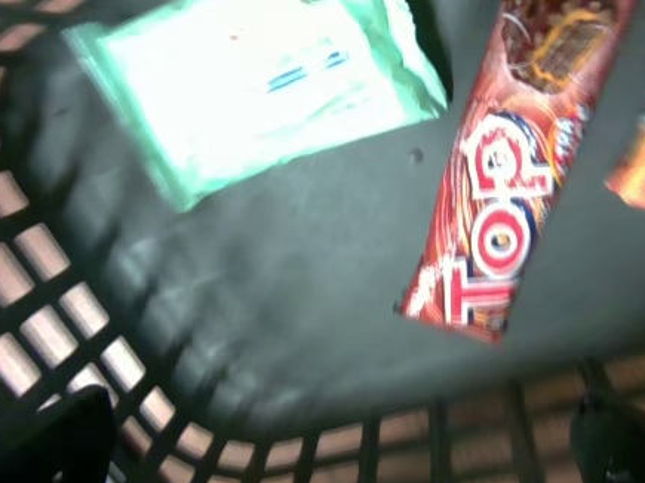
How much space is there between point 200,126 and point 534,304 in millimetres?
167

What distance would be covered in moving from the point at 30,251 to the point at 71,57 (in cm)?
9.2

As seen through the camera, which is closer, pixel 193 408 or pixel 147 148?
pixel 147 148

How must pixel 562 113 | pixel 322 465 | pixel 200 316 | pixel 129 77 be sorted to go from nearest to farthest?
pixel 562 113, pixel 129 77, pixel 322 465, pixel 200 316

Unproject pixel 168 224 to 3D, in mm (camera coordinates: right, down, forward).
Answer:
(-78, -9, 246)

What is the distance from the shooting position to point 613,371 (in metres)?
0.203

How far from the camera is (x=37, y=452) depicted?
3.07 inches

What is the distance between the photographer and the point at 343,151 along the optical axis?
0.213 metres

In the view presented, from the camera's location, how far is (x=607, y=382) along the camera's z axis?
19.9 centimetres

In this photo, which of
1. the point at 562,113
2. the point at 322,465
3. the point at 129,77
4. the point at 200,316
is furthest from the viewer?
the point at 200,316

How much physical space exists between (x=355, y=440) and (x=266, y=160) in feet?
0.475

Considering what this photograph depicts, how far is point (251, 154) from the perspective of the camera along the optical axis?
8.10 inches

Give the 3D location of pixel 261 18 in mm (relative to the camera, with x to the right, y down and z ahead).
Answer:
(-22, -82, 177)

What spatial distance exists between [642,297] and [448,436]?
105 mm

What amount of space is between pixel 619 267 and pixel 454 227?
0.245ft

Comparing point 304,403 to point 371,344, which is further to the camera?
point 304,403

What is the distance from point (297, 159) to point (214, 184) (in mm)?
39

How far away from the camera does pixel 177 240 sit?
0.817 ft

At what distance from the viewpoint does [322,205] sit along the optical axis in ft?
0.737

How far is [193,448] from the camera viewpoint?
26.3cm

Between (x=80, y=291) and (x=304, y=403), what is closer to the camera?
(x=80, y=291)

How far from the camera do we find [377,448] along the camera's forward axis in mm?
229

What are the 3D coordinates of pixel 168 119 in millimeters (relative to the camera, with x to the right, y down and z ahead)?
(-64, -51, 204)
